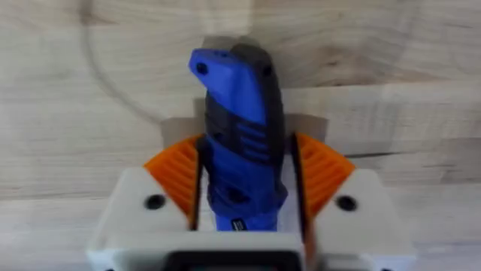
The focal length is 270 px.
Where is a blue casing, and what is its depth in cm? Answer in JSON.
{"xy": [248, 194], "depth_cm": 17.5}
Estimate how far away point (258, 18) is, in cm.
15.7
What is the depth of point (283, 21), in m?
0.158
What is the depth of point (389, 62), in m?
0.171
